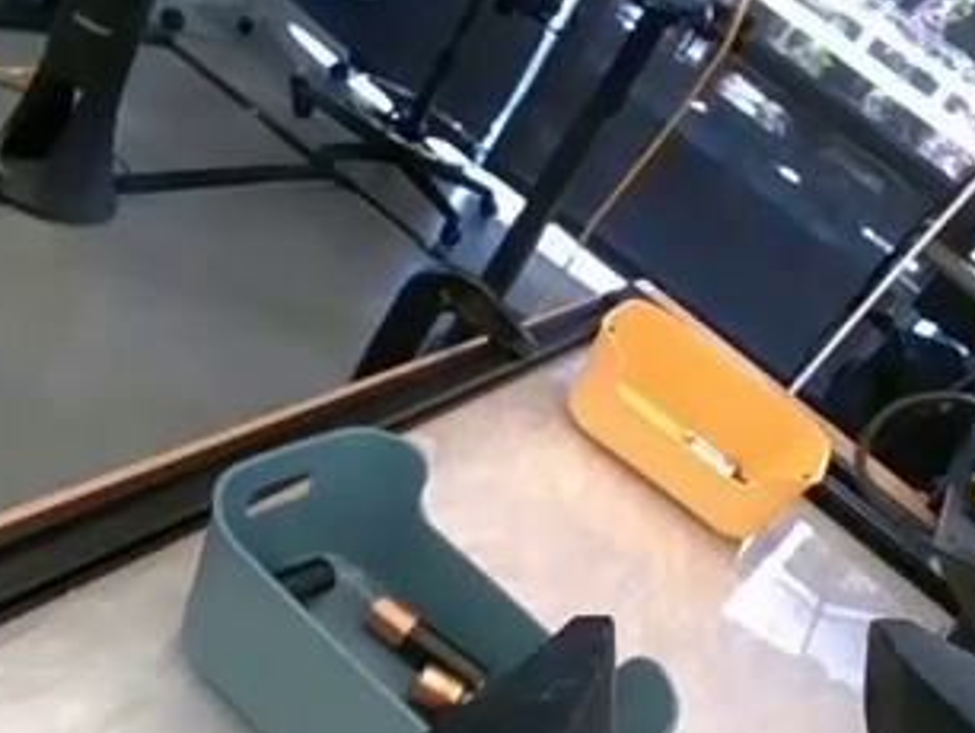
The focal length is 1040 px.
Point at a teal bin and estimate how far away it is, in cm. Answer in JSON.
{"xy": [320, 498], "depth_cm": 36.5}
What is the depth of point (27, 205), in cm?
189.1
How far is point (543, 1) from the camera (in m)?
2.761
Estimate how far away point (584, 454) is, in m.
0.580
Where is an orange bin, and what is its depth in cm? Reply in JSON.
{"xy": [673, 387], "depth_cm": 65.4}
